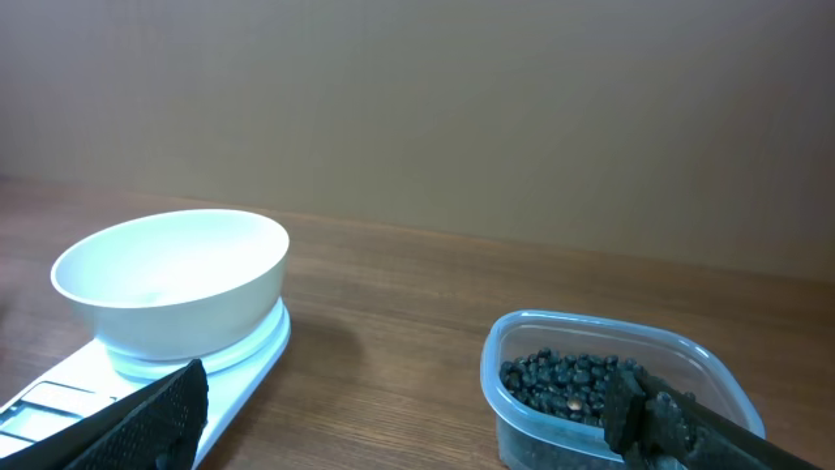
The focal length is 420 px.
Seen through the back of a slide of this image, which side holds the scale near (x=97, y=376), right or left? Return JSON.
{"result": "right"}
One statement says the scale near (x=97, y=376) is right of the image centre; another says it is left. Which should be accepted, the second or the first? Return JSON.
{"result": "the second"}
